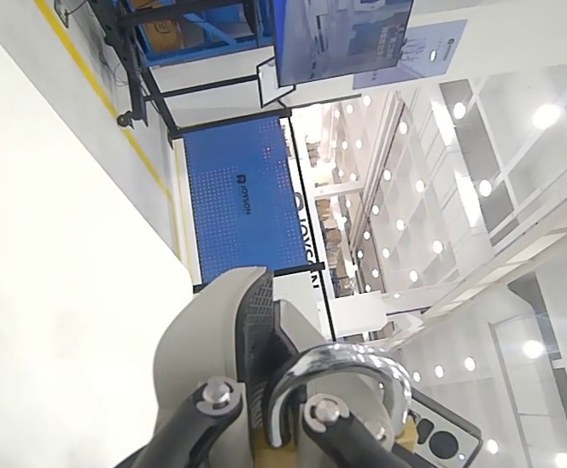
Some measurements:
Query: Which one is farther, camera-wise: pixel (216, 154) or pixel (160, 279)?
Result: pixel (216, 154)
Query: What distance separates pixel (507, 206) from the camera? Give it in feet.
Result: 23.2 ft
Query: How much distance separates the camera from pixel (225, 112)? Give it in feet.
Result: 12.5 ft
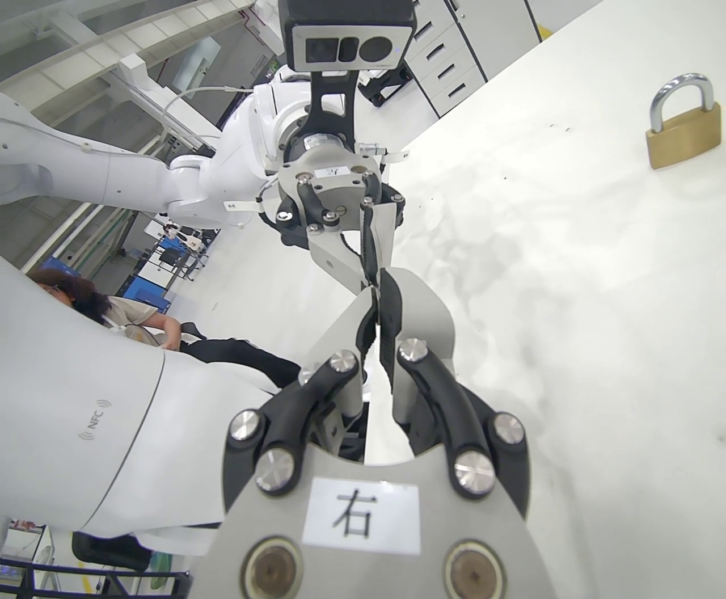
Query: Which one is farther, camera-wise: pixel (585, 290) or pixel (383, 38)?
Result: pixel (585, 290)
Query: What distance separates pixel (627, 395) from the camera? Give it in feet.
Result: 0.5 ft
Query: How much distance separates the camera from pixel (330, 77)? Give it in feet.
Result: 0.6 ft
